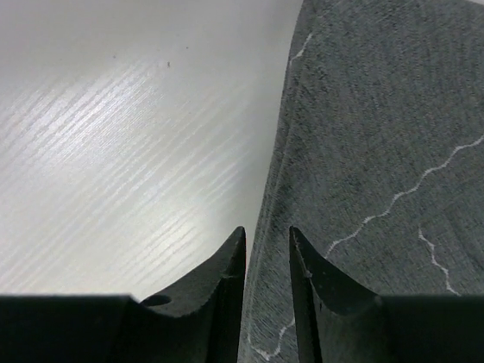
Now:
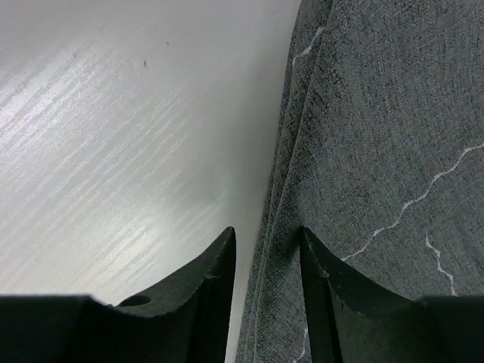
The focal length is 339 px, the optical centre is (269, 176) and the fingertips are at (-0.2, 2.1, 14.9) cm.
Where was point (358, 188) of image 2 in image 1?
[350, 177]
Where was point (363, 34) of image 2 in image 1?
[346, 38]
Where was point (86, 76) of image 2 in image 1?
[122, 73]
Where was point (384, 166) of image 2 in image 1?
[375, 159]
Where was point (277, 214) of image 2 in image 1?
[274, 193]
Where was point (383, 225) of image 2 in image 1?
[374, 213]
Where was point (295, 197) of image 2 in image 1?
[289, 178]
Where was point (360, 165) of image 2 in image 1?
[351, 156]
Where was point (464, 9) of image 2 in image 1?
[445, 18]
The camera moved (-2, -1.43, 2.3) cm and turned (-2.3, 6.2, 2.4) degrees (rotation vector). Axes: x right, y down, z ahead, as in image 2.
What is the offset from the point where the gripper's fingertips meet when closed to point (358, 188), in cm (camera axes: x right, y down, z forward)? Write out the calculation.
Same point in image 1: (350, 177)
Lens distortion: small
Without the rotation = (350, 177) rotated by (2.3, -6.2, -2.4) degrees = (312, 161)
Disparity in x = 312 - 358 = -46 px
Pixels from centre = 312 - 269 = 43 px
Depth = (focal length * move right - pixels from centre * move ahead) / disparity = (339 * (-2) - 43 * 2.3) / (-46) = (-678 - 98.9) / (-46) = -776.9 / (-46) = 16.9 cm
Right of the camera = (x - centre x) * depth / focal length = (358 - 269) * 16.9 / 339 = 4.4 cm
Down from the camera = (y - centre y) * depth / focal length = (188 - 176) * 16.9 / 339 = 0.6 cm
Offset = (right, down, depth) - fingertips = (4.4, 0.6, 16.9) - (-0.2, 2.1, 14.9) = (4.6, -1.5, 2.0) cm
Is that point where the fingertips would close? no
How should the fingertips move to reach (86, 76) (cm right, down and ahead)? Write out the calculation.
Same point in image 1: (122, 73)
Lens distortion: small
Without the rotation = (122, 73) rotated by (2.3, -6.2, -2.4) degrees = (69, 59)
Disparity in x = 69 - 86 = -17 px
Pixels from centre = 69 - 269 = -200 px
Depth = (focal length * move right - pixels from centre * move ahead) / disparity = (339 * (-2) - (-200) * 2.3) / (-17) = (-678 - (-460)) / (-17) = -218 / (-17) = 12.8 cm
Right of the camera: about -7.0 cm
Down from the camera: about -3.9 cm
Offset = (right, down, depth) - fingertips = (-7.0, -3.9, 12.8) - (-0.2, 2.1, 14.9) = (-6.8, -6.0, -2.1) cm
Is that point where the fingertips would close? no
